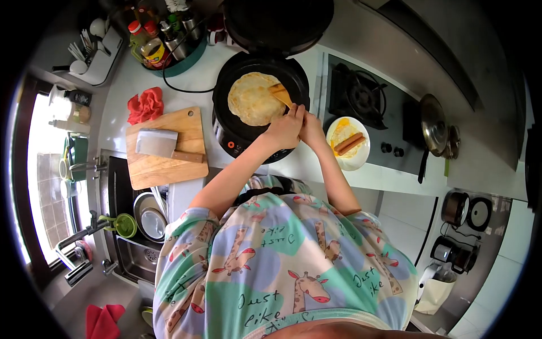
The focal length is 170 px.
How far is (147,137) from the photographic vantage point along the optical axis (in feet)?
1.66

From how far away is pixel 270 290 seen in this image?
0.17m

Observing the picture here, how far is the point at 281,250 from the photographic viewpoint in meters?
0.23

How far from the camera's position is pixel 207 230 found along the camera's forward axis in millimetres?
287

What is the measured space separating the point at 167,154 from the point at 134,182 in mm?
204

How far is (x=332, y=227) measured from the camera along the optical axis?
10.53 inches

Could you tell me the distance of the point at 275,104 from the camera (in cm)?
54.4

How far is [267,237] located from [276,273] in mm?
64

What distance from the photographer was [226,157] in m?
0.59

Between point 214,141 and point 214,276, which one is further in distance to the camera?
point 214,141

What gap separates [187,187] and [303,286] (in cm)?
54.4

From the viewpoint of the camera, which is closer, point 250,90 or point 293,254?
point 293,254

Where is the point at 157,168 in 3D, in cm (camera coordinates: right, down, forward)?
(-42.8, -0.2, 52.4)

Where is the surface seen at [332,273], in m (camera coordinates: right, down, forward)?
(0.072, 0.132, 0.182)

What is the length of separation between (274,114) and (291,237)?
0.41 m

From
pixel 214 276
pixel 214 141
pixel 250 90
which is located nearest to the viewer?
pixel 214 276

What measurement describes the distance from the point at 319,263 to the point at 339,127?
53.4 cm

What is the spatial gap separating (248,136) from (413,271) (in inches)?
21.23

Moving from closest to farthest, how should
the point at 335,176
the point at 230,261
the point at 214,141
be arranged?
the point at 230,261 → the point at 335,176 → the point at 214,141

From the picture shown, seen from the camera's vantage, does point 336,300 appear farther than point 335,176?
No

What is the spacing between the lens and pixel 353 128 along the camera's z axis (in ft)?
2.05

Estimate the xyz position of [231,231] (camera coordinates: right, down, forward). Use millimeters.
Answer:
(-69, 99, 256)

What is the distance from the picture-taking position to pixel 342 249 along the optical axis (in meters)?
0.23
